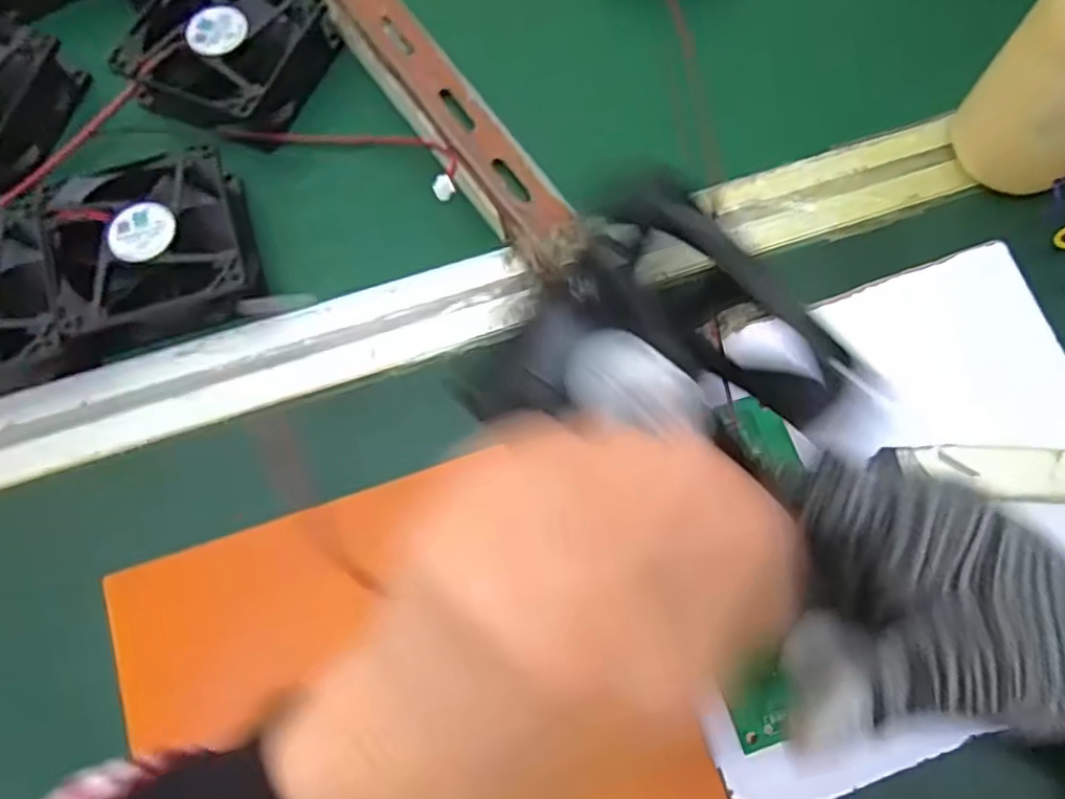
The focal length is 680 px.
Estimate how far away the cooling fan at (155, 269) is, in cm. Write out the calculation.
Edge pixels: (54, 277), (253, 227)
Real span ~ 9.5 cm
Apparent span = sqrt((253 - 54)**2 + (277 - 227)**2) = 205 px
Distance from the camera = focal length * real span / apparent span = 680 * 9.5 / 205 = 31.5 cm
